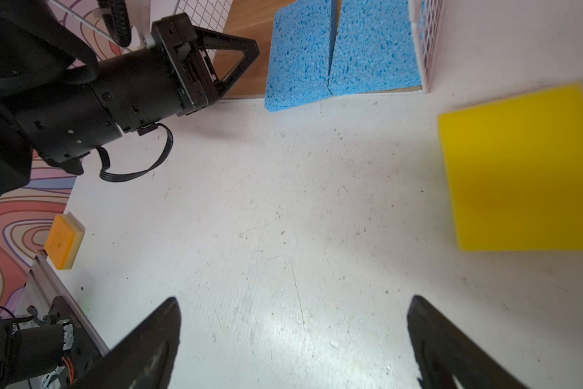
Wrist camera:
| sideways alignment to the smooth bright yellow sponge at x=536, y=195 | 14cm to the right |
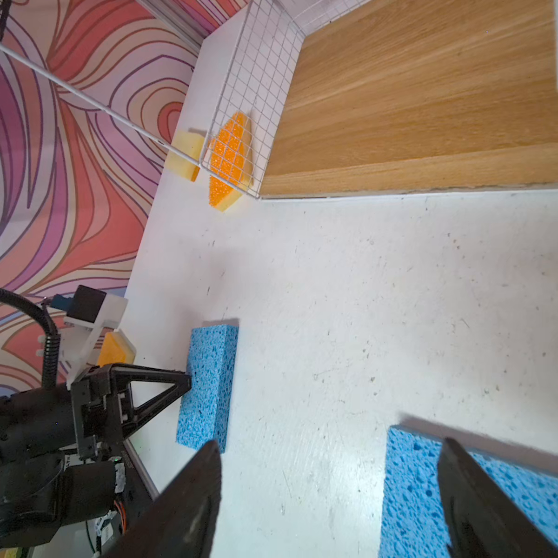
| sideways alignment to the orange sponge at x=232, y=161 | 11cm to the left |
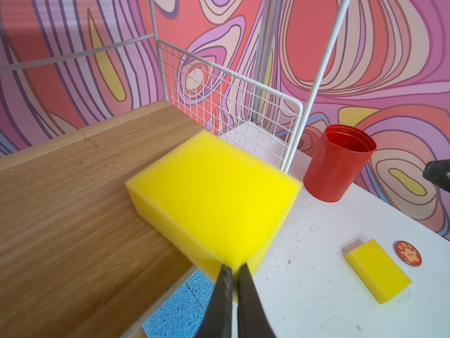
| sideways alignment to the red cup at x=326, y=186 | 23cm to the right |
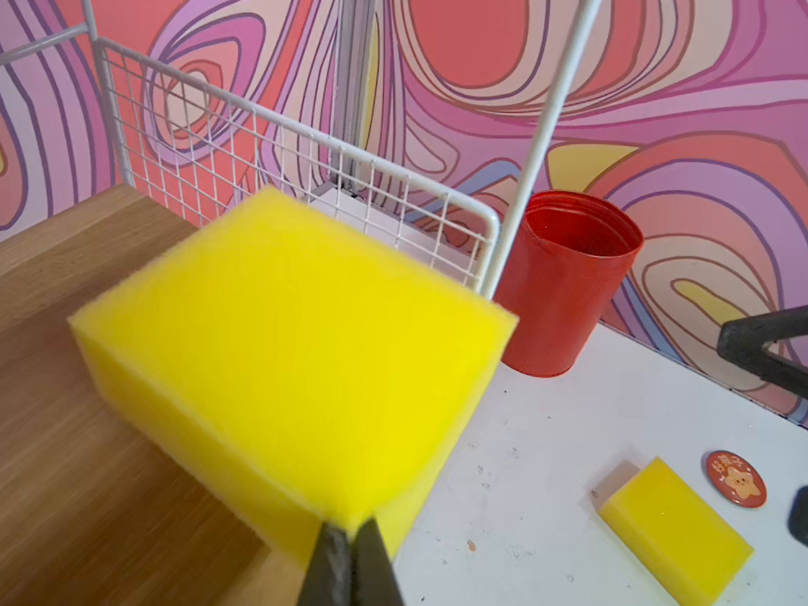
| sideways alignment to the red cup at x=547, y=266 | 18cm to the right |
